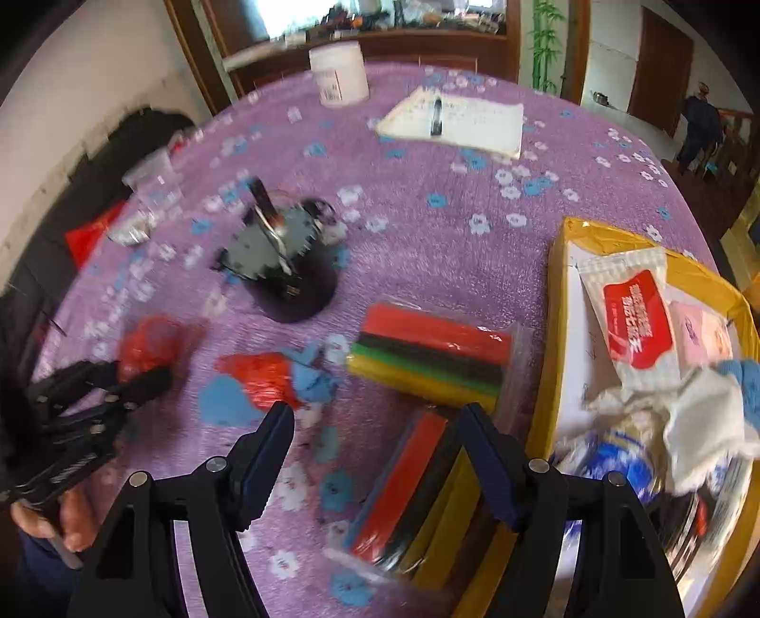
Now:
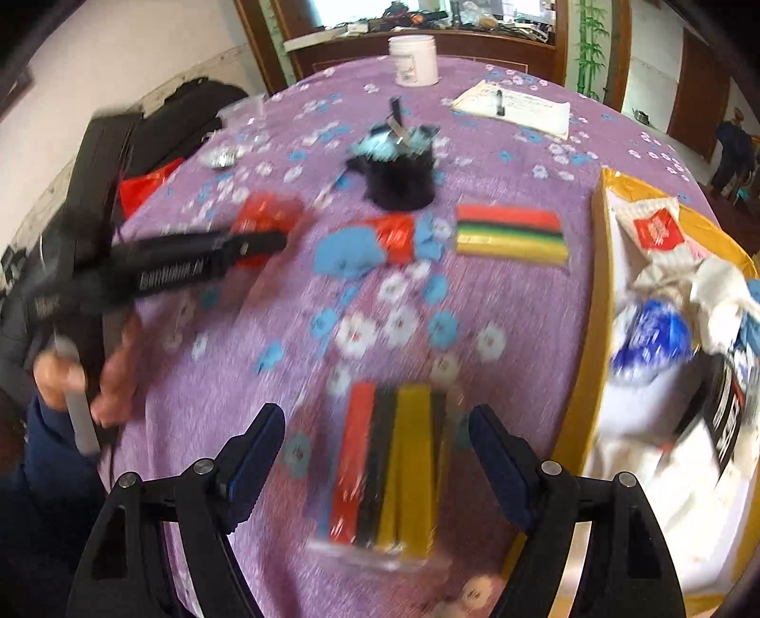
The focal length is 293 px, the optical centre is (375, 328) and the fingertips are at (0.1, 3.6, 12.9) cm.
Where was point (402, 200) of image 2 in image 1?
[289, 307]
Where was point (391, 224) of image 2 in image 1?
[259, 381]
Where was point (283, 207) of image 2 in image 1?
[165, 337]
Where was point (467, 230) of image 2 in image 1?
[365, 355]
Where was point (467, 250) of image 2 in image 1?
[366, 384]
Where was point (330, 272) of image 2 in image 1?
[215, 427]
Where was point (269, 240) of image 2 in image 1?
[156, 380]
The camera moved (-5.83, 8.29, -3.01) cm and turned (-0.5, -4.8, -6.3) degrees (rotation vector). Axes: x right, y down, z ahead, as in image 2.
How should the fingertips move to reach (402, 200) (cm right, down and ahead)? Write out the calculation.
In image 1: (289, 307)
Lens distortion: too large to triangulate
Depth by eye ≈ 21.1 cm
Right of the camera ≈ 2.1 cm
Down from the camera ≈ -9.9 cm
Offset = (right, down, depth) − fingertips = (2.1, -9.9, 21.1) − (0.1, 3.6, 12.9) = (2.0, -13.5, 8.2) cm
Between the fingers? no
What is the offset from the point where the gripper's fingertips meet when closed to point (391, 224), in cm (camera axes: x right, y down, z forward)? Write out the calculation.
In image 1: (259, 381)
Lens distortion: small
Corrected for the turn = (259, 381) rotated by (0.5, 4.8, 6.3) degrees = (282, 366)
Shift in y = 366 − 224 = 142 px
Pixels from centre = 366 − 328 = 38 px
Depth = (focal length × move down − pixels from centre × move ahead) ÷ shift = (293 × 8.29 − 38 × (-3.01)) ÷ 142 = (2428.97 − (-114.38)) ÷ 142 = 2543.35 ÷ 142 = 17.9 cm
Right of the camera ≈ 1.1 cm
Down from the camera ≈ -6.6 cm
Offset = (right, down, depth) − fingertips = (1.1, -6.6, 17.9) − (0.1, 3.6, 12.9) = (1.0, -10.2, 5.0) cm
Between the fingers? no
